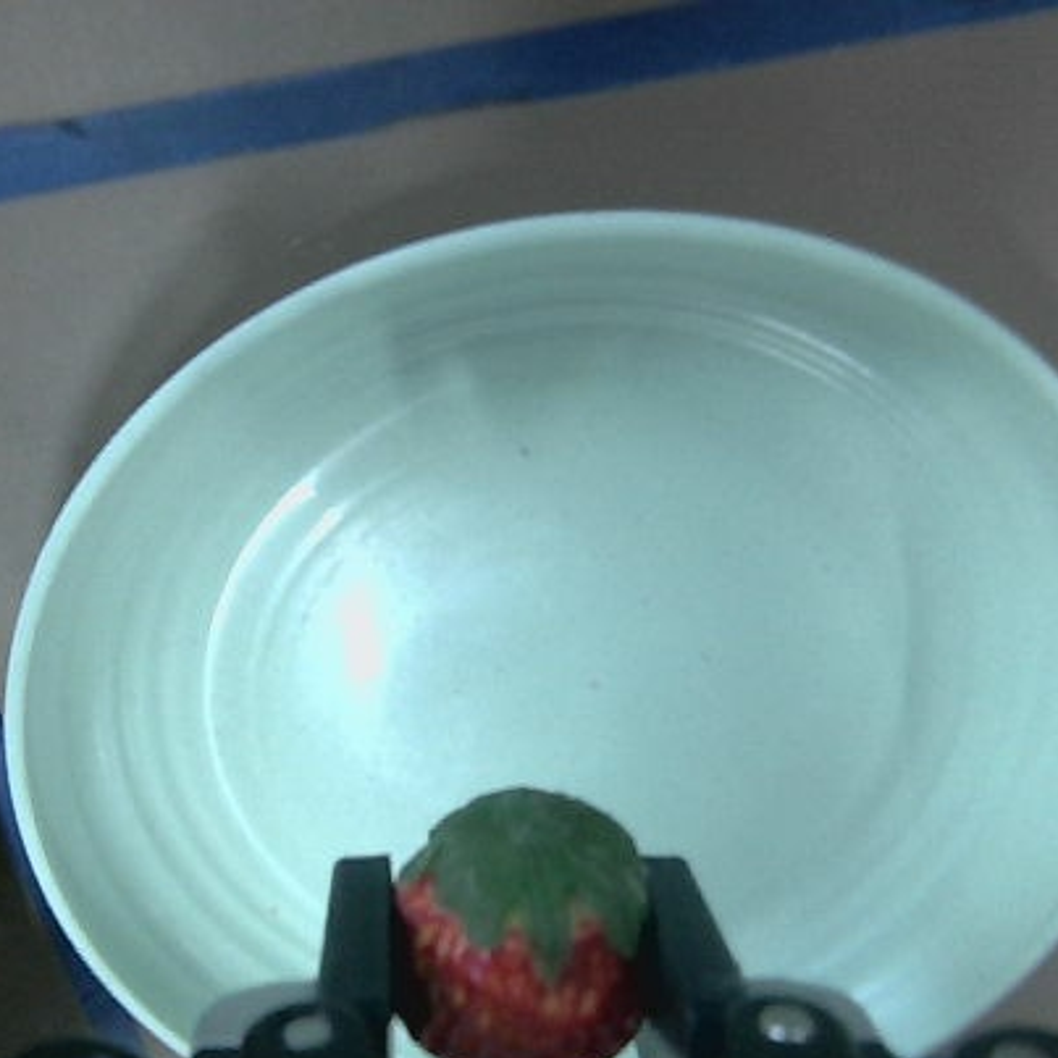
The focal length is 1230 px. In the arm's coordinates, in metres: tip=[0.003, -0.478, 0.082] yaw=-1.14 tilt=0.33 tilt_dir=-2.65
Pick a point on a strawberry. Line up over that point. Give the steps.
Strawberry: at (521, 899)
Spot straight below the gripper: (515, 924)
Gap right in the image ≈ -0.001 m
Gap up in the image ≈ 0.021 m
Image right, in the arm's axes = (cos(yaw), sin(yaw)) = (cos(-1.14), sin(-1.14)) = (0.418, -0.909)
Image up, in the arm's axes = (-sin(yaw), cos(yaw)) = (0.909, 0.418)
Move = gap right × image right + gap up × image up = -0.001 × (0.418, -0.909) + 0.021 × (0.909, 0.418) = (0.019, 0.010) m
New position = tip + move = (0.003, -0.478) + (0.019, 0.010) = (0.022, -0.468) m
Length of the move = √(0.019² + 0.010²) = 0.021 m
Lined up before the move (within 0.02 m)? 0.021 ≥ 0.02, so no
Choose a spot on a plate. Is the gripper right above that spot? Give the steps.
Plate: at (683, 523)
Spot straight below the gripper: (515, 924)
Gap right in the image ≈ 0.032 m
Gap up in the image ≈ 0.024 m
Image right, in the arm's axes = (cos(yaw), sin(yaw)) = (cos(-1.14), sin(-1.14)) = (0.418, -0.909)
Image up, in the arm's axes = (-sin(yaw), cos(yaw)) = (0.909, 0.418)
Move = gap right × image right + gap up × image up = 0.032 × (0.418, -0.909) + 0.024 × (0.909, 0.418) = (0.035, -0.019) m
New position = tip + move = (0.003, -0.478) + (0.035, -0.019) = (0.038, -0.497) m
Length of the move = √(0.035² + (-0.019)²) = 0.040 m
Lined up (within 0.02 m)? 0.040 ≥ 0.02, so no
